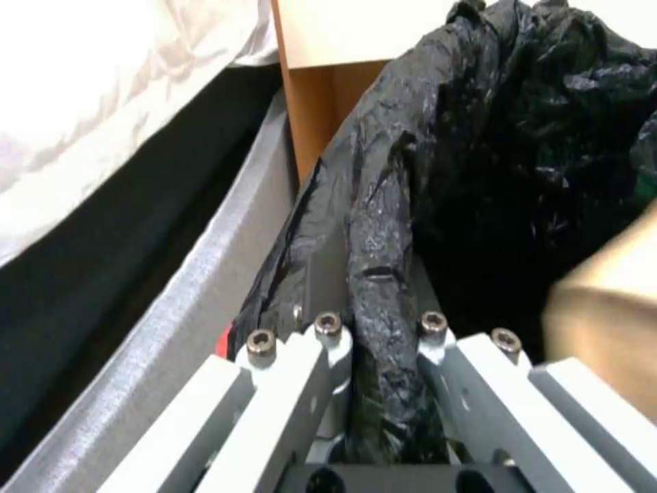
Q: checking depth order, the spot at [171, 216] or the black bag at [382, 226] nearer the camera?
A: The black bag at [382, 226]
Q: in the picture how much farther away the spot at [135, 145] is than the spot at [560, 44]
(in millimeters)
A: ~222 mm
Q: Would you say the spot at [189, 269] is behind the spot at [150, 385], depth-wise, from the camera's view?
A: Yep
